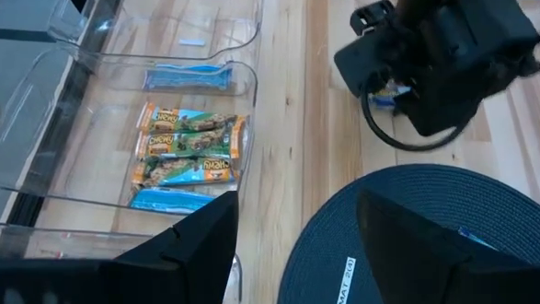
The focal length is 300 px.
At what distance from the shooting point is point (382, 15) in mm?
352

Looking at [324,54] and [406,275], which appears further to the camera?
[324,54]

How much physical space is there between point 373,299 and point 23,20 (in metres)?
2.258

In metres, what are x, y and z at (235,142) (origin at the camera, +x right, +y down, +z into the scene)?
(-0.042, -0.012, 0.371)

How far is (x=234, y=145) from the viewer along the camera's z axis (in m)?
0.369

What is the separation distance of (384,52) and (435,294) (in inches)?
11.03

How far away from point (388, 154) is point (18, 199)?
18.46 inches

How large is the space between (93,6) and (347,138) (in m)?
0.454

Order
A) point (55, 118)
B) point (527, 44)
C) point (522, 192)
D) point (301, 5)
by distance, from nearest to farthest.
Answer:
point (527, 44) < point (522, 192) < point (55, 118) < point (301, 5)

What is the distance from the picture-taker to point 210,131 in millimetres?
384

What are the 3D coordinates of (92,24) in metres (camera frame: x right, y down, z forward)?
(-0.283, -0.203, 0.473)

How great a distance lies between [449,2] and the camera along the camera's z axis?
222 millimetres

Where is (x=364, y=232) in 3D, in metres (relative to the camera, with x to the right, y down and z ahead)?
(0.031, 0.026, 0.097)

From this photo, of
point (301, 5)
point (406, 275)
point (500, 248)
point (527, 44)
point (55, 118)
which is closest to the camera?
point (406, 275)

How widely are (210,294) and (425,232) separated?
55 mm

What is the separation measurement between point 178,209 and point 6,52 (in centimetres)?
192.6

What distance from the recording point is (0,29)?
168.0 centimetres

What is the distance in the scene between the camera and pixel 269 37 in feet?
1.577

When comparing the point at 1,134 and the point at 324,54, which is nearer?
the point at 1,134

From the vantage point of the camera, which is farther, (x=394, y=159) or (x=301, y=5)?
(x=301, y=5)

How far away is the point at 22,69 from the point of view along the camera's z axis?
156.4 cm

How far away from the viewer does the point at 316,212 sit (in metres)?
0.363

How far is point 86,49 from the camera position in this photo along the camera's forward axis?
456mm
